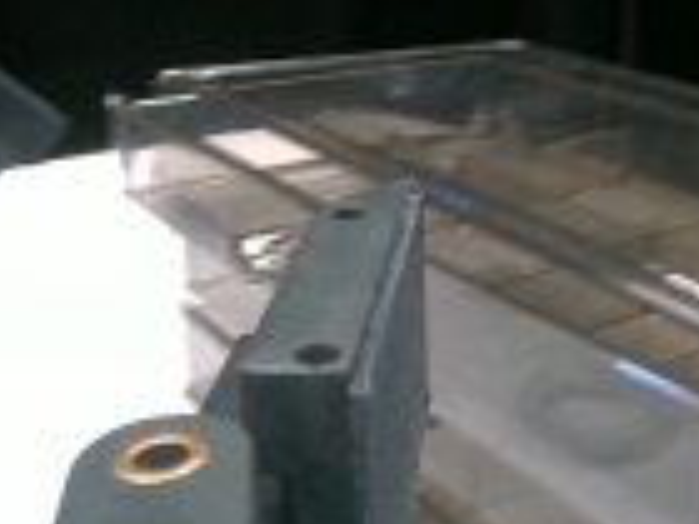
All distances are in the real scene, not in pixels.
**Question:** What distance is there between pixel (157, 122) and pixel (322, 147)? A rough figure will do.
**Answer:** 7 centimeters.

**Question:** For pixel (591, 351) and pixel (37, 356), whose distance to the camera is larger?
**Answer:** Pixel (37, 356).

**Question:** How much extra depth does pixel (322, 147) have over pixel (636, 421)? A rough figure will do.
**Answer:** 9 centimeters.

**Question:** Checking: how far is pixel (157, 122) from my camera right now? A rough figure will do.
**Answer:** 32 centimeters.

